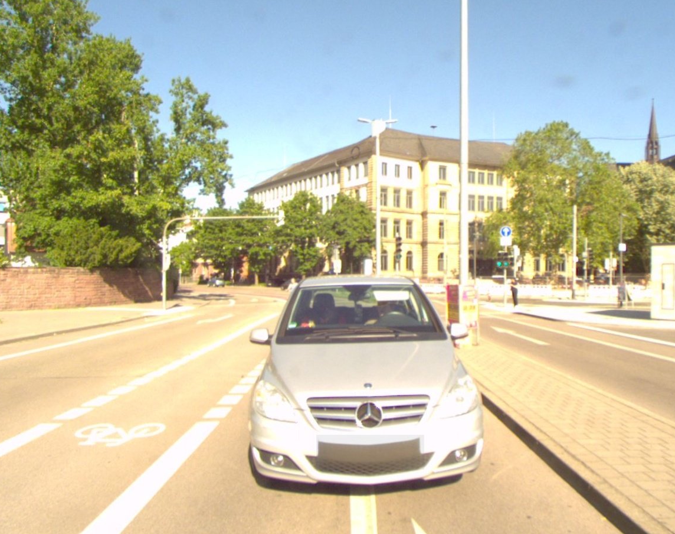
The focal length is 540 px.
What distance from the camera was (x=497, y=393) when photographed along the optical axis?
23.1 ft

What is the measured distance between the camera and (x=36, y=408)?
24.7 ft

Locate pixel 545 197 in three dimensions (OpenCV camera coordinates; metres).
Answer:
(24.15, -7.99, 61.94)

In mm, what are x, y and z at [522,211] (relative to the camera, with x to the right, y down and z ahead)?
(24787, -7357, 71473)

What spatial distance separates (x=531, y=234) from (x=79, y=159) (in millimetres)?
49043

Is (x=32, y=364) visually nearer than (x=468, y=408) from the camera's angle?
No

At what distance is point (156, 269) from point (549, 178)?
4833 cm

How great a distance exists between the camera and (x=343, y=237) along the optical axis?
222 ft

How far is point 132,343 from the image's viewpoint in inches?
599

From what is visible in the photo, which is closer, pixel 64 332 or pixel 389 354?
pixel 389 354

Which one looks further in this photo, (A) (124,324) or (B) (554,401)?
(A) (124,324)

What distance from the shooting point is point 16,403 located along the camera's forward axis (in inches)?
309

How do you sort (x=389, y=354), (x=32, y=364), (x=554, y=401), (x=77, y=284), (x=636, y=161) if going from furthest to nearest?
(x=636, y=161), (x=77, y=284), (x=32, y=364), (x=554, y=401), (x=389, y=354)

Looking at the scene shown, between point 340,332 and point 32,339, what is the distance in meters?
13.5

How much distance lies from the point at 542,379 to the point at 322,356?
480cm

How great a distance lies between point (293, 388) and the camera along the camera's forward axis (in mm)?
3904

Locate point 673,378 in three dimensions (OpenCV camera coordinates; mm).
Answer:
(5677, 1882, 8889)

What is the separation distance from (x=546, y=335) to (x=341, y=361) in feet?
41.9

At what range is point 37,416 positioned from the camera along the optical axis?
23.0 ft

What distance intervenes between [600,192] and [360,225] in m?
28.9

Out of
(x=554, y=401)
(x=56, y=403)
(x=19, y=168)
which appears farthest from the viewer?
(x=19, y=168)

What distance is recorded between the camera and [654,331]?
16.7 m

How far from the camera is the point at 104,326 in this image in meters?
20.6
